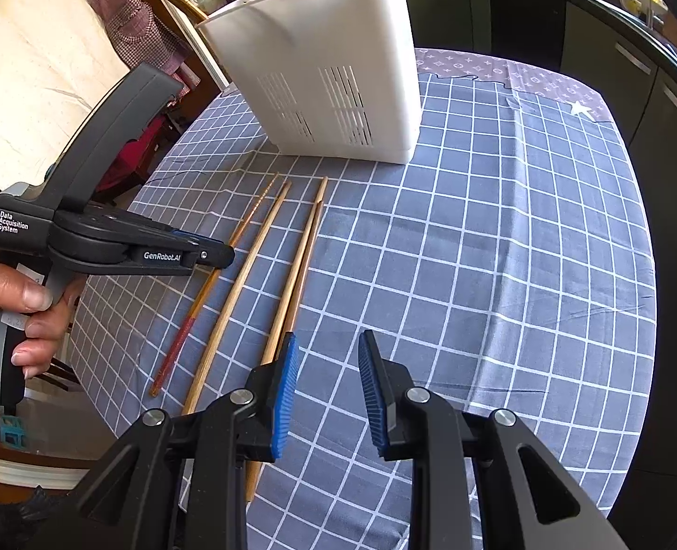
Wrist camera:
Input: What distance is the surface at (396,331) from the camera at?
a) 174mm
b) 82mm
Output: a)
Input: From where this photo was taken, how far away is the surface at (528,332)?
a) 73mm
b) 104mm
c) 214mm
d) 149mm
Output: d)
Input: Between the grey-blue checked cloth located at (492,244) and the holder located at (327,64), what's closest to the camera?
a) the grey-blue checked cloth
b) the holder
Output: b)
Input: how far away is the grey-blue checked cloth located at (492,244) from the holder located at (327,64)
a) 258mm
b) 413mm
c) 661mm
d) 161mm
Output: d)
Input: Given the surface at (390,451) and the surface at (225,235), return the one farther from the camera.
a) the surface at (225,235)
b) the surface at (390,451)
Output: a)
